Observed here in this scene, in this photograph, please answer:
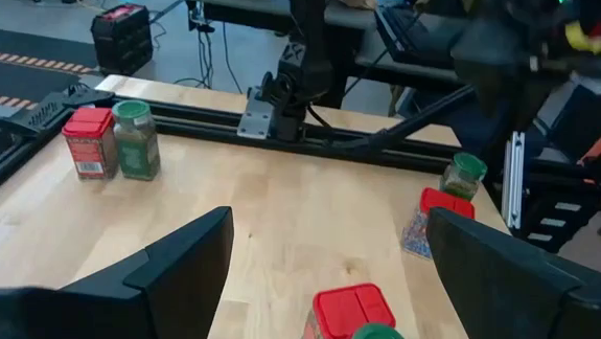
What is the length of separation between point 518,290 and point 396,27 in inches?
39.75

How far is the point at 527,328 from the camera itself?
0.067 meters

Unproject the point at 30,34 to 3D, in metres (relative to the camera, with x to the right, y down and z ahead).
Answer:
(-2.151, -1.081, 2.650)

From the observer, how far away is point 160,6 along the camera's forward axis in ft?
11.550

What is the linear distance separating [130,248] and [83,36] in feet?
10.172

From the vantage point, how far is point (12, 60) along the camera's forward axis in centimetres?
229.8

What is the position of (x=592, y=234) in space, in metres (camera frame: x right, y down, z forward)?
(1.516, 0.339, 1.752)

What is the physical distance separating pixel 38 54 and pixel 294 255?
113.89 inches

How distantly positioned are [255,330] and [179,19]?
11.681 ft

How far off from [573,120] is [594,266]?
41.84 inches

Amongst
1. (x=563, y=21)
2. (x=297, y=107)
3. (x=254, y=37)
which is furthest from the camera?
(x=254, y=37)

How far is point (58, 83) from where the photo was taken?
2.161 metres

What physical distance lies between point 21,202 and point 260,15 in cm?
62.1

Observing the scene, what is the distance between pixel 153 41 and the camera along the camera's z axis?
2801 mm

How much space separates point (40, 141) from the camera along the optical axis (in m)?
0.496

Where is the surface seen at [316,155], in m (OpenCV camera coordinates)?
(0.027, -0.025, 0.587)

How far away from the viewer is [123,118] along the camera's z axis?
0.418 m

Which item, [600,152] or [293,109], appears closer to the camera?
[293,109]

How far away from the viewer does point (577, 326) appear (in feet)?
0.185

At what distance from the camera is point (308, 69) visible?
49.1 cm

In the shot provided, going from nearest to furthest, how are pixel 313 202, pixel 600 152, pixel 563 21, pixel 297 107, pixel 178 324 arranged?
pixel 178 324 → pixel 563 21 → pixel 313 202 → pixel 297 107 → pixel 600 152

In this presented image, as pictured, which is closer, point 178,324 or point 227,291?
point 178,324

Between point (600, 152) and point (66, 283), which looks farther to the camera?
point (600, 152)
